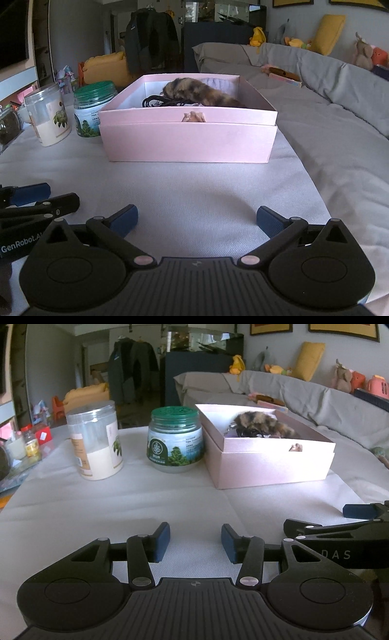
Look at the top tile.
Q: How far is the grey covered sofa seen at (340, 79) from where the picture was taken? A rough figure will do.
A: ~28 inches
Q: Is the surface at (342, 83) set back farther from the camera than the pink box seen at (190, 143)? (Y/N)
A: Y
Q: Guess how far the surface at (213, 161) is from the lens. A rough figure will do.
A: ~8 inches
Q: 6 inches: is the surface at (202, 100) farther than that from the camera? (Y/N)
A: Y
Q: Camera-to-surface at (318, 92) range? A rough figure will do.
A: ~36 inches
